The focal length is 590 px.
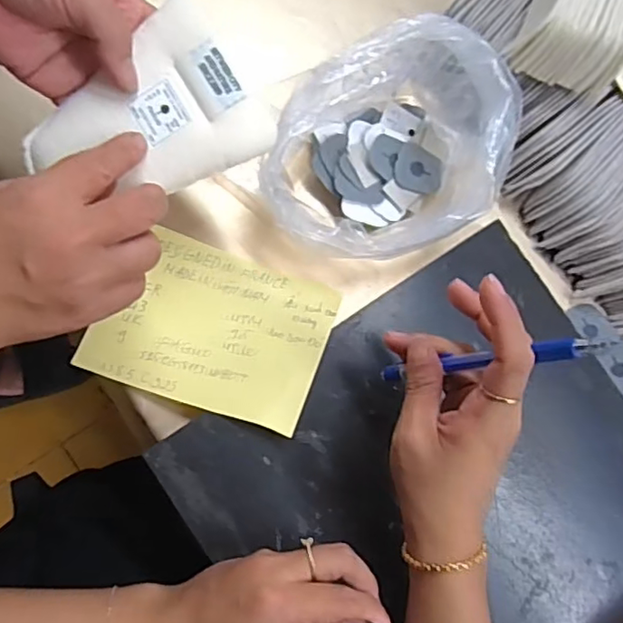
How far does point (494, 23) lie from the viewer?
1.476 feet

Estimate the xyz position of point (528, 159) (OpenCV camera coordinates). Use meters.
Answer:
(0.156, -0.108, 0.456)

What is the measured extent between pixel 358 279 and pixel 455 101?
15.4 centimetres

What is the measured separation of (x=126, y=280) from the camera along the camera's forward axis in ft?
0.980

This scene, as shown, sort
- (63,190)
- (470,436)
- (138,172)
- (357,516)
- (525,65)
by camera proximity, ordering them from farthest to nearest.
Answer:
(525,65), (357,516), (138,172), (470,436), (63,190)

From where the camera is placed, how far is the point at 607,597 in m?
0.401

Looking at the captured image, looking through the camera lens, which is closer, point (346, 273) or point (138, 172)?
point (138, 172)

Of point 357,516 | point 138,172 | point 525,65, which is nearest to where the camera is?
point 138,172

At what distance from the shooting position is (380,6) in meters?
0.487

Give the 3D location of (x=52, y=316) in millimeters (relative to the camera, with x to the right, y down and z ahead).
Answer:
(-128, 3, 277)

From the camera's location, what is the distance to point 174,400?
1.267ft

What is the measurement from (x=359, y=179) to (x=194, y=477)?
238 mm

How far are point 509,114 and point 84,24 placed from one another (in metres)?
0.257

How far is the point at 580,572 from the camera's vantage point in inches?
15.82

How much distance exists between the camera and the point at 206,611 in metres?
0.306

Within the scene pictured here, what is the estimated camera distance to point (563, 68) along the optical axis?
418 mm

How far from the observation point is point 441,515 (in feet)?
1.020

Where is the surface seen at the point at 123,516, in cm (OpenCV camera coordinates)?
(-16.2, 17.7, 47.7)

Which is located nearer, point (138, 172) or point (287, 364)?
point (138, 172)

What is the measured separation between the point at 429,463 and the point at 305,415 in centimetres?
10.4

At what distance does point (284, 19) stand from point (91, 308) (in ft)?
0.969

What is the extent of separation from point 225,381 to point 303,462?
2.94 inches
